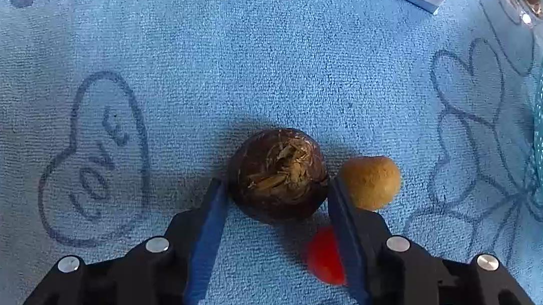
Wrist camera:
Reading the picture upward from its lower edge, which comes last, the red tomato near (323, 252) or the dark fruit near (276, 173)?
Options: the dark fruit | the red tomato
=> the dark fruit
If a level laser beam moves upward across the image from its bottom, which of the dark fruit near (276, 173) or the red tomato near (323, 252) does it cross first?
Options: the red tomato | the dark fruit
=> the red tomato
